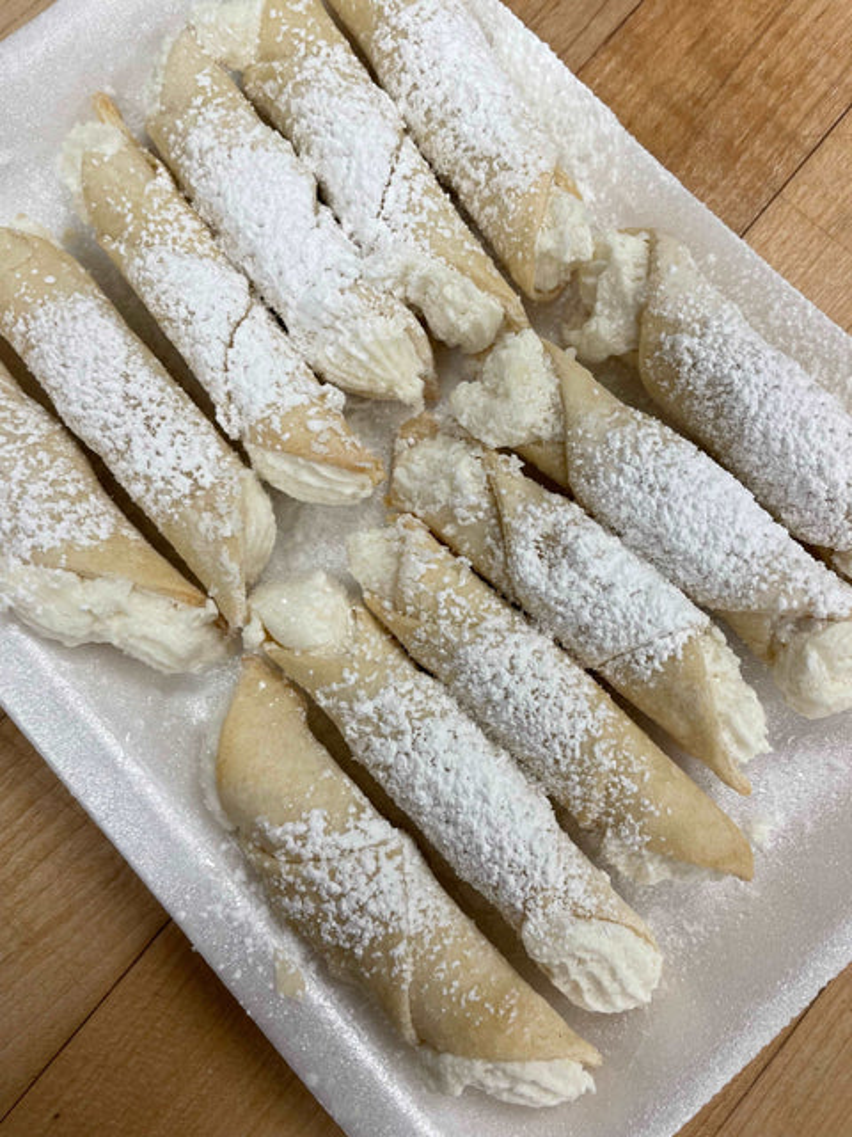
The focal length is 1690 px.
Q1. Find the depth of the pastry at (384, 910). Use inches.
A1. 14.5

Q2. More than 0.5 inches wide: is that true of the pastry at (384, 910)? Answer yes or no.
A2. Yes.

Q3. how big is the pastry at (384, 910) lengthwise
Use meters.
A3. 0.110

